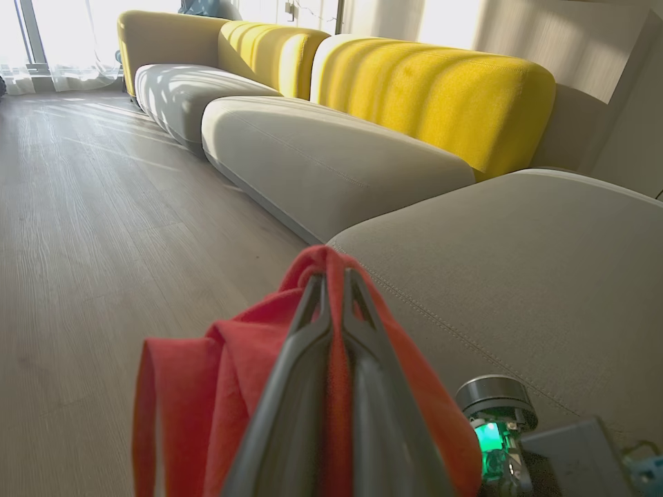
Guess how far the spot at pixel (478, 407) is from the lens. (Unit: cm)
19.8 cm.
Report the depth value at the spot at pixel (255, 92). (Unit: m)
1.743 m.
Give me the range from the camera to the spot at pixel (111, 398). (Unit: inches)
26.8 in.
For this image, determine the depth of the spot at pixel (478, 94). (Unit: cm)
108.5 cm.
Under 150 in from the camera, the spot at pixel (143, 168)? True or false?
True.
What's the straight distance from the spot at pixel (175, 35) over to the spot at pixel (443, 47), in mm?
2020 mm.
